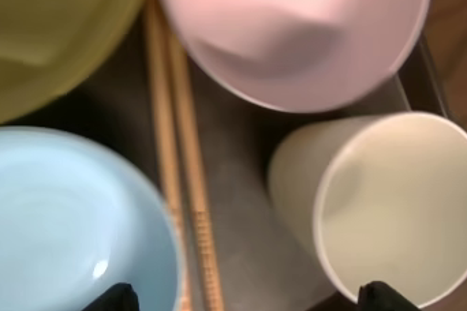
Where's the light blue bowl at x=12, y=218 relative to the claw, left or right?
From the hand's current position, the light blue bowl at x=12, y=218 is to the left.
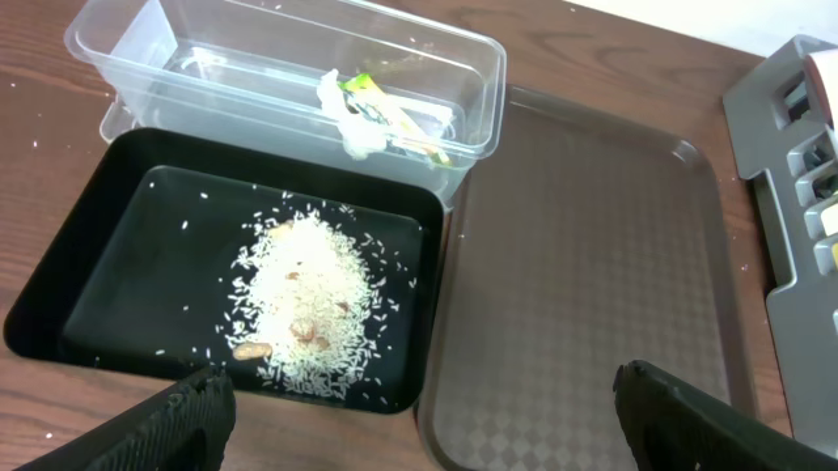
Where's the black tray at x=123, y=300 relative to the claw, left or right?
From the hand's current position, the black tray at x=123, y=300 is to the left.
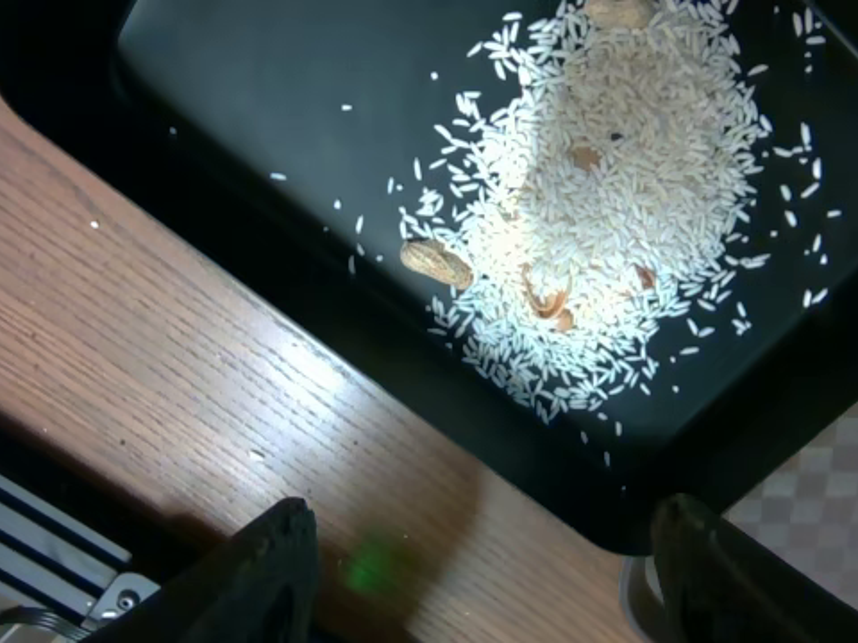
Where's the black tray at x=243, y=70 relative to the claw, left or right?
From the hand's current position, the black tray at x=243, y=70 is to the left.
